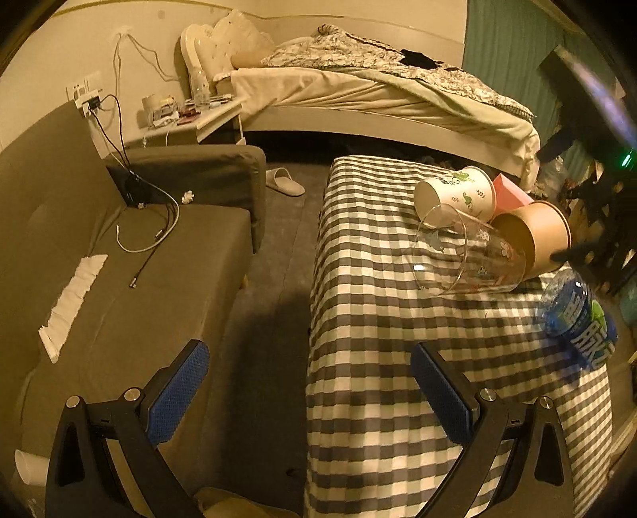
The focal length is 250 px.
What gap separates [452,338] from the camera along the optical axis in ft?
0.548

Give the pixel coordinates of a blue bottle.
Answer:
(577,319)

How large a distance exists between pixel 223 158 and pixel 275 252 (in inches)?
17.20

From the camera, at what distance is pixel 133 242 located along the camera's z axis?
0.523 meters

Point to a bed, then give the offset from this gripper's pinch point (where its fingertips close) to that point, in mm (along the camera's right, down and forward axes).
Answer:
(382, 92), offset (363, -927, 798)

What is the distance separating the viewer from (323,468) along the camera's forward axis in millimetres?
115

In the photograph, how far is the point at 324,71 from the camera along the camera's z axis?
0.922m

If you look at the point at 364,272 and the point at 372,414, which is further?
the point at 364,272

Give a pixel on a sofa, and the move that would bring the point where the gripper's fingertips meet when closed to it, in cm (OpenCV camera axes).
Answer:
[131, 242], offset (-46.8, -11.4, 39.0)

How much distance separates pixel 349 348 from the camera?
0.164 m

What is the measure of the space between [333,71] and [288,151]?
2.061 ft

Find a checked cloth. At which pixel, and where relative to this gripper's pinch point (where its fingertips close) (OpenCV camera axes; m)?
(382,339), offset (0.054, 0.013, 0.037)

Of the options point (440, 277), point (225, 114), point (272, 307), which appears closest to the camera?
point (440, 277)

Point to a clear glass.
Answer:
(466,255)

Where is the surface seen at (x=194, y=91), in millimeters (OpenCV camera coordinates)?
(-451, -710, 687)

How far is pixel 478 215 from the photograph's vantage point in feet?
0.719

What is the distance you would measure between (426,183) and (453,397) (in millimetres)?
220

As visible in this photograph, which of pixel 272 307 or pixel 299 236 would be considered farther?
pixel 299 236

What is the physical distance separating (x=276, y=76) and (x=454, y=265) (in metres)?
1.263

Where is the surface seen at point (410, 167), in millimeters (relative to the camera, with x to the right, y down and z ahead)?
(160, -167, 340)

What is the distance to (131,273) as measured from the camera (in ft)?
1.516

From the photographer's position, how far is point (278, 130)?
114.3 centimetres
